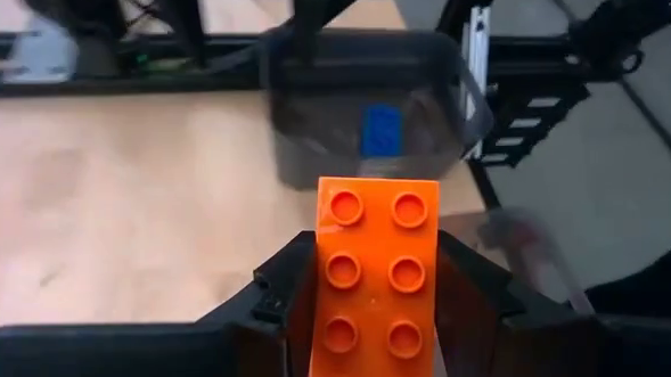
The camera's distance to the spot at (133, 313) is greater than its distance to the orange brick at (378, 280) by 18.1 centimeters.
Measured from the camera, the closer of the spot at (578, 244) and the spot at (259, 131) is the spot at (259, 131).
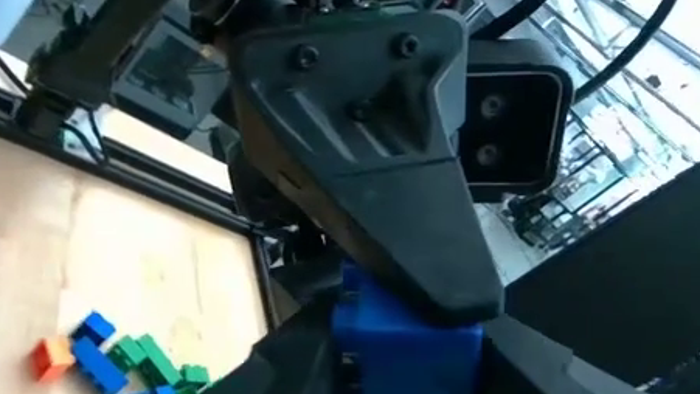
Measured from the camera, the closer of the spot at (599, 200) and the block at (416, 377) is the block at (416, 377).
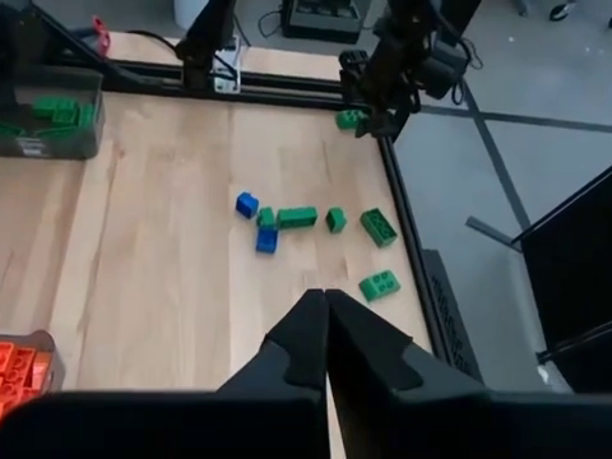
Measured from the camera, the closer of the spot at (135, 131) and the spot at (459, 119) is the spot at (135, 131).
